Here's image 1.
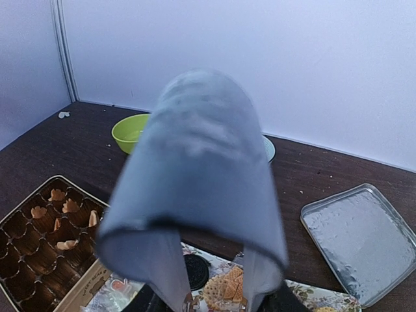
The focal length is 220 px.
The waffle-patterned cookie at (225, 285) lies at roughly 218 millimeters from the camera.
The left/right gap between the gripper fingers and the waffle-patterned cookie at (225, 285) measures 14 millimeters to the right.
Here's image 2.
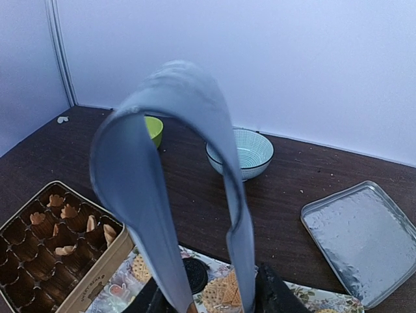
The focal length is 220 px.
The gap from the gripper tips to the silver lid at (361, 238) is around 289 millimeters.
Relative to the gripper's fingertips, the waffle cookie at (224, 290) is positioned 13 millimeters to the right, 135 millimeters down and 73 millimeters forward.
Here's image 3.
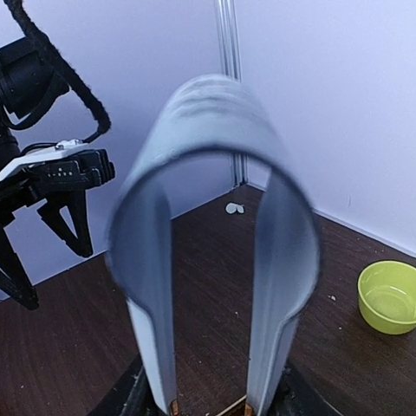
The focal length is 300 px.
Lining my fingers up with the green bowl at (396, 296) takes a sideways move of 266 millimeters to the right.
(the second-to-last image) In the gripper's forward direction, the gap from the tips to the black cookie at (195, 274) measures 93 millimeters.
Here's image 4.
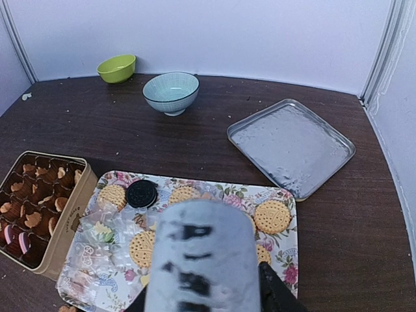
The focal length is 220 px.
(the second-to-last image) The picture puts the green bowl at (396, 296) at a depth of 345 millimeters.
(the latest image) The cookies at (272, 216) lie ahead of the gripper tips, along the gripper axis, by 156 millimeters.
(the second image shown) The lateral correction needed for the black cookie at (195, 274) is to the left.
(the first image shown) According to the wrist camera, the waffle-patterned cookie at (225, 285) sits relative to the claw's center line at 135 millimeters down.
